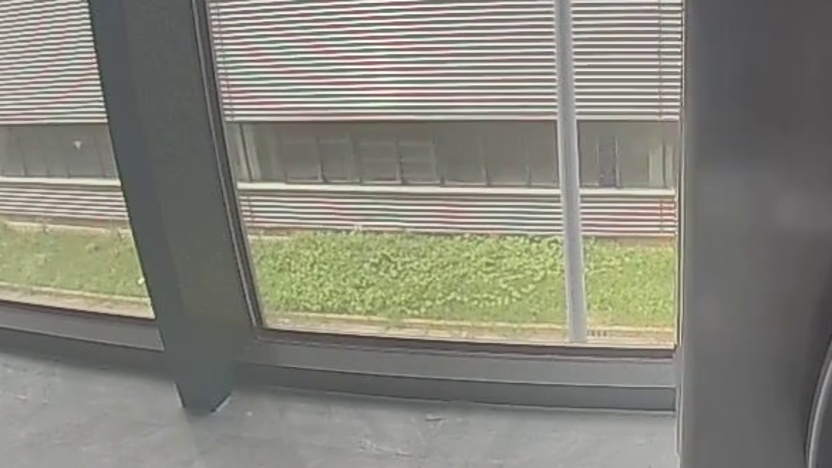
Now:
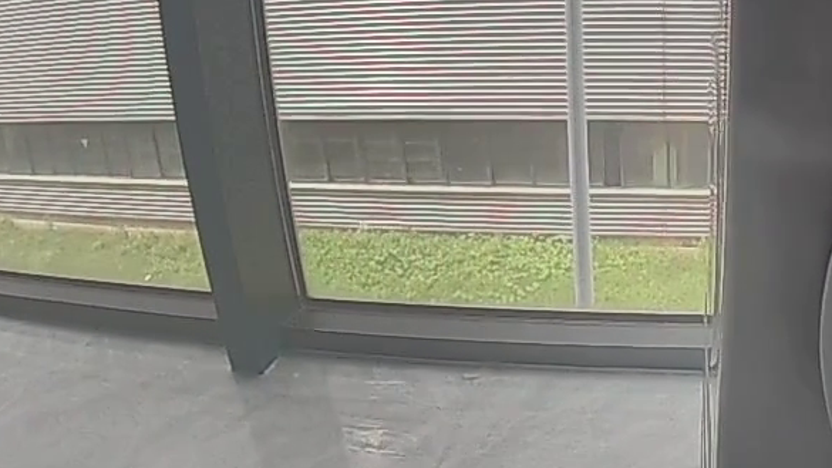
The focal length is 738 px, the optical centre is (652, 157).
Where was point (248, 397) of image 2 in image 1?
[199, 438]
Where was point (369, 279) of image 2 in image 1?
[329, 309]
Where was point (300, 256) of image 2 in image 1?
[261, 277]
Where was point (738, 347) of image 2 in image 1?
[702, 459]
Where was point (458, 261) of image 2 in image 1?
[423, 290]
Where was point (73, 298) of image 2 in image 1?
[27, 323]
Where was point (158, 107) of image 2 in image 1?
[105, 125]
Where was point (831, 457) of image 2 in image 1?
out of view
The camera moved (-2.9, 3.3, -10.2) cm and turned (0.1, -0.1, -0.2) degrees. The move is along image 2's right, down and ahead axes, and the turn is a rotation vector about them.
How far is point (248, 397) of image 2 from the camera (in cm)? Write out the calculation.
In image 1: (199, 438)
Lens distortion: too large to triangulate
Depth by eye ≈ 104.5 cm
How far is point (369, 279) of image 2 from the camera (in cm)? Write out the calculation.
In image 1: (329, 309)
Lens distortion: too large to triangulate
Depth by eye ≈ 121.8 cm
